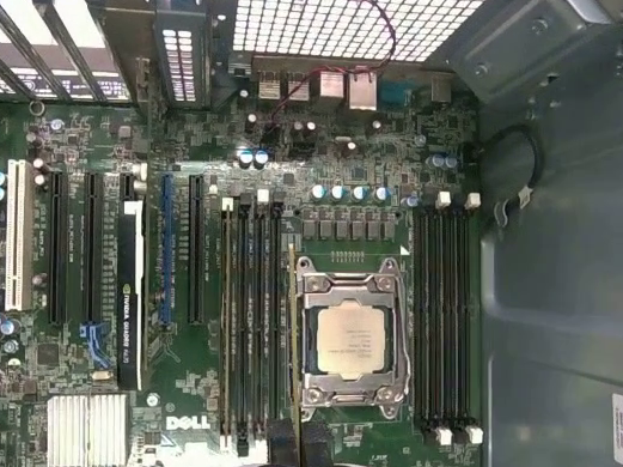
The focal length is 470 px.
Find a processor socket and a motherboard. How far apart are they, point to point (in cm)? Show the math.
Processor socket: at (355, 361), depth ≈ 29.4 cm
Motherboard: at (195, 278), depth ≈ 28.9 cm
Difference in the image plane ≈ 11.1 cm
Depth difference = 29.4 - 28.9 = 0.5 cm
Total distance = √(difference in the image plane² + depth difference²) = √(11.1² + 0.5²) = 11.1 cm
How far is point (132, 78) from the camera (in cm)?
24.9
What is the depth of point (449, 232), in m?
0.31
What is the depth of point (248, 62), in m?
0.27
